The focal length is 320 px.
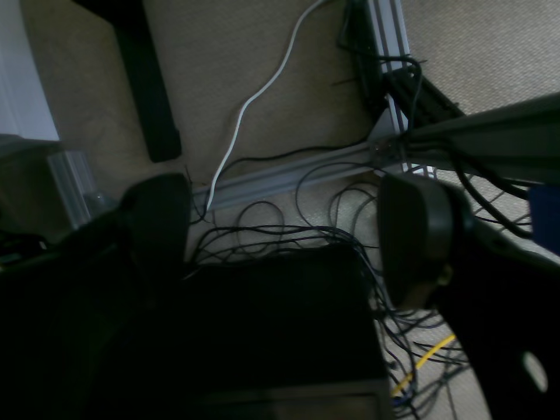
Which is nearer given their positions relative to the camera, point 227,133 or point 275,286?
point 275,286

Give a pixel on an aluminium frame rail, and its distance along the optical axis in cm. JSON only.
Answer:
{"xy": [286, 178], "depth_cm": 77.7}

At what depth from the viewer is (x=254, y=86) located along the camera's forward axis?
77.2 cm

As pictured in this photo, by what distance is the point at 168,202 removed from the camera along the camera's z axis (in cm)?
9.5

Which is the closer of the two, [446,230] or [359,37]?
[446,230]

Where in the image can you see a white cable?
(238, 123)

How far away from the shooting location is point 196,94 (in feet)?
2.632

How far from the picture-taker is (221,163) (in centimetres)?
81.9

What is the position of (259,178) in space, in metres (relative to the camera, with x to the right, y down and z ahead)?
(-0.049, -0.077, 0.790)

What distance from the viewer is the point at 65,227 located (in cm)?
86.0

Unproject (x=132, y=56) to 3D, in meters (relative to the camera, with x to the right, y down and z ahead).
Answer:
(-0.363, -0.380, 0.798)

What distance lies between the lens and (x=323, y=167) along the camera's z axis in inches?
29.71

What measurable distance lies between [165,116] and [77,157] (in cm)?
26.9

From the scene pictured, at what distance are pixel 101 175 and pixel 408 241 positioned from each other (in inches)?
38.30

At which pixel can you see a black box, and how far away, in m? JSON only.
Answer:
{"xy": [274, 315], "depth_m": 0.487}

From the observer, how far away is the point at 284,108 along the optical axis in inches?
30.16

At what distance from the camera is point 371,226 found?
0.775m

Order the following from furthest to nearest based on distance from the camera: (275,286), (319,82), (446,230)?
1. (319,82)
2. (275,286)
3. (446,230)

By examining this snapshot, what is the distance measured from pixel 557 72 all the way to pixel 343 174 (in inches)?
20.34

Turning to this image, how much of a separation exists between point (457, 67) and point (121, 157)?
868 millimetres
